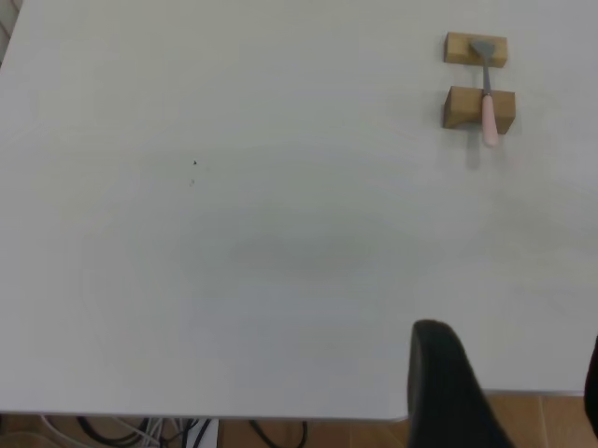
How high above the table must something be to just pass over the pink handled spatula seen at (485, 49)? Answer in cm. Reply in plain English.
Its top is 4.4 centimetres up.

